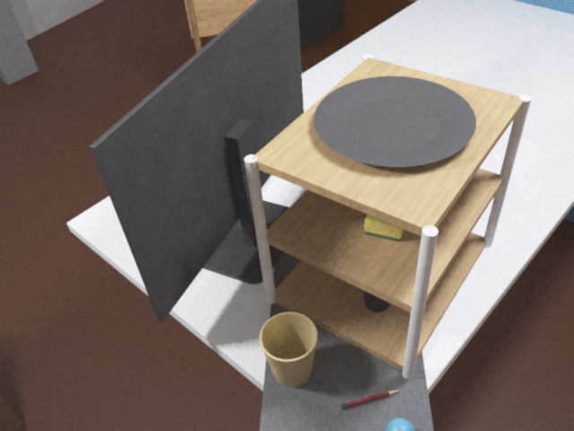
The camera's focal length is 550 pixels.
The pencil at x=367, y=399 lies at roughly 87 centimeters from the camera.
The camera's distance to the monitor at x=202, y=153 comes out to 90 centimeters.
The camera's distance to the cup at x=289, y=344 comes out to 93 centimeters.
The camera depth at the plate at x=395, y=121 is 84 centimeters.
Straight-line distance, the cup at x=289, y=344 to the plate at x=395, y=121: 40 centimeters.
Looking through the camera, pixel x=74, y=207 is about 250 centimeters away.
The straight-line distance between the pencil at x=367, y=399 and pixel x=393, y=327 is 14 centimeters.
The depth of pixel x=217, y=238 is 102 centimeters.
